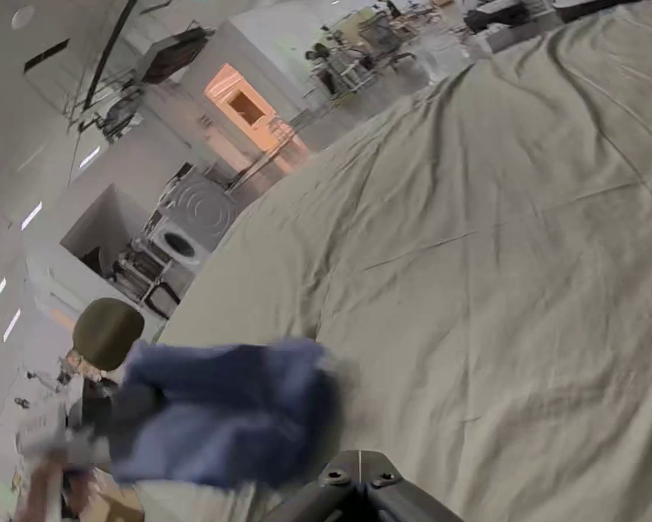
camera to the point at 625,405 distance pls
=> around 13.3 centimeters
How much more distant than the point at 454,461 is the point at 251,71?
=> around 643.6 centimeters
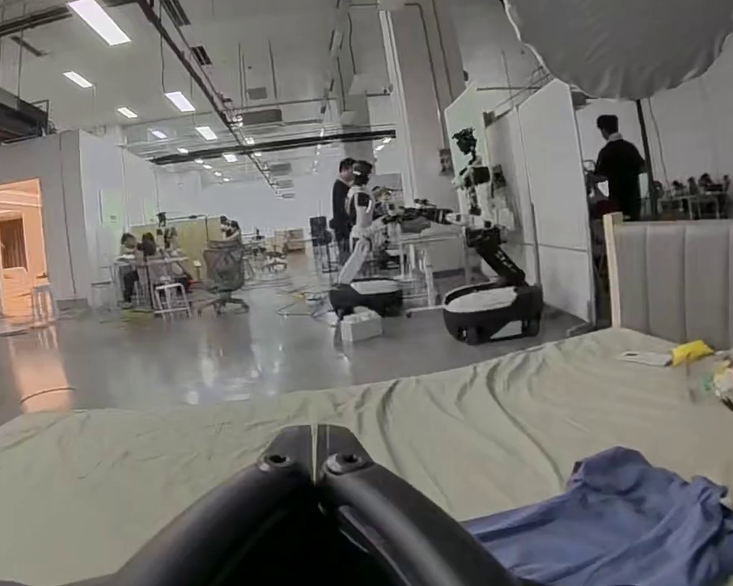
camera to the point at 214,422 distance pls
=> around 111.5 centimeters
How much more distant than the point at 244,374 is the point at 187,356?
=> around 54.5 centimeters
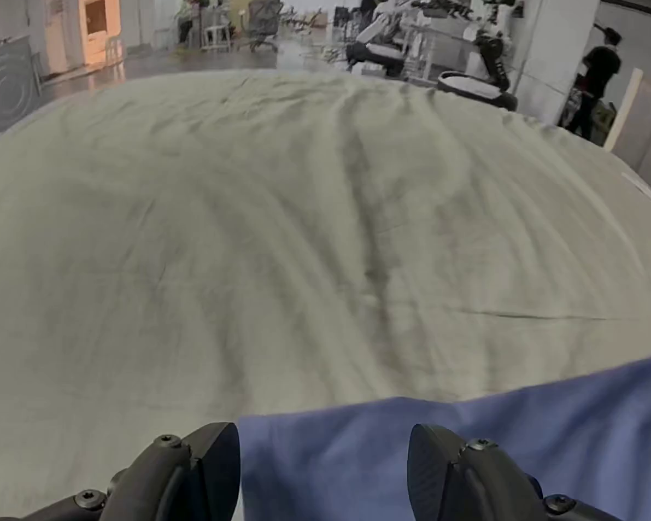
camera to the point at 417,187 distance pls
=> around 28.5 centimeters
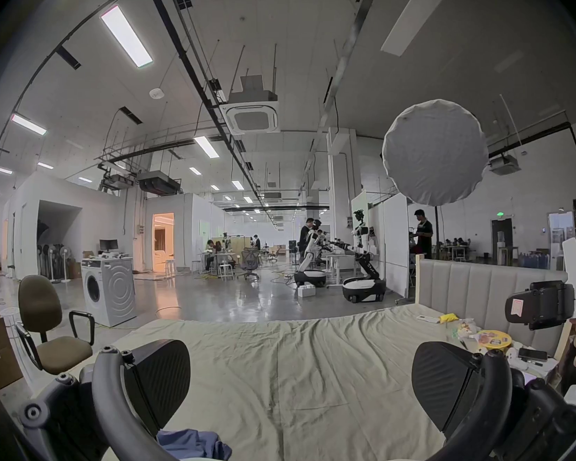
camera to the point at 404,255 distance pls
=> around 279.1 centimeters
